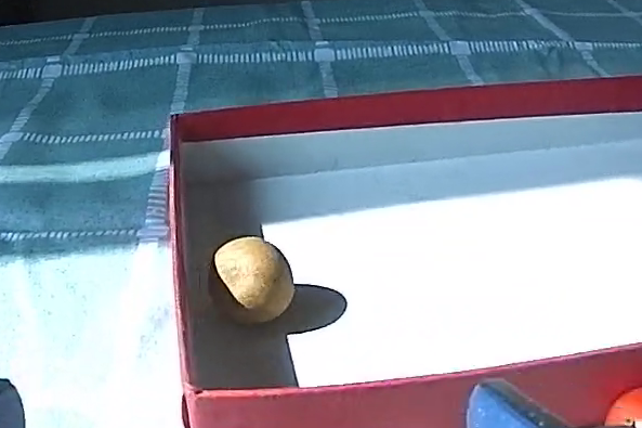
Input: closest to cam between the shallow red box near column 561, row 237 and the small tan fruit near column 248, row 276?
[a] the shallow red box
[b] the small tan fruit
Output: b
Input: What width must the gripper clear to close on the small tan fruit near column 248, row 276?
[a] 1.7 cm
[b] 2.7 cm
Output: b
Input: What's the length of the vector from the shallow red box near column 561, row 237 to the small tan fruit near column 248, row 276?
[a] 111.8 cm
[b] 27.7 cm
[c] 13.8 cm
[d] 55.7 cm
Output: c
